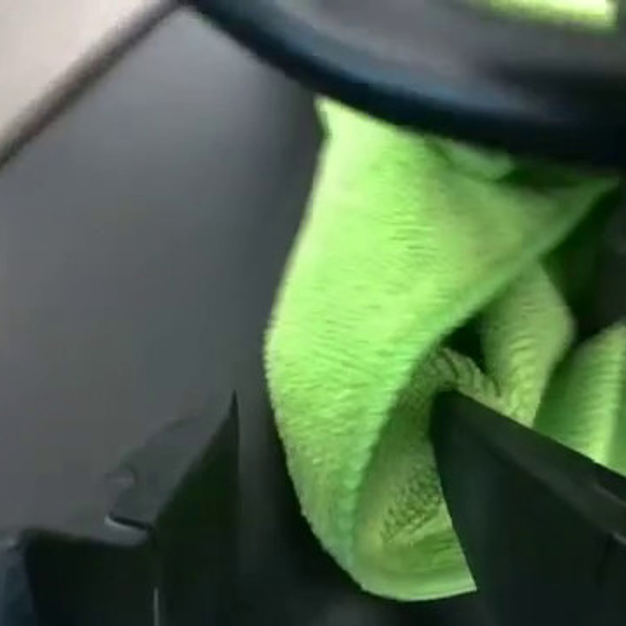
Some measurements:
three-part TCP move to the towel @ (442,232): Right by 1.8 centimetres; up by 3.4 centimetres; forward by 0.4 centimetres.
